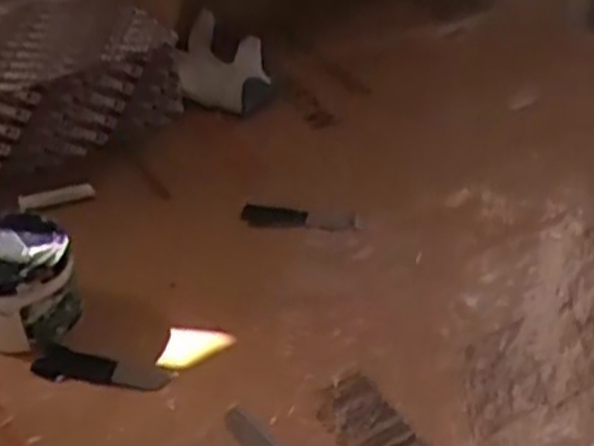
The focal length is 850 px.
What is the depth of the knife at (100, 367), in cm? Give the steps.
Edges: (35, 358), (163, 387)
Actual span across the view ≈ 10.5 cm
Span in pixels = √((163 − 35)² + (387 − 358)²) = 131 px
Depth = focal length × actual span / span in pixels = 850 × 10.5 / 131 = 68.1 cm
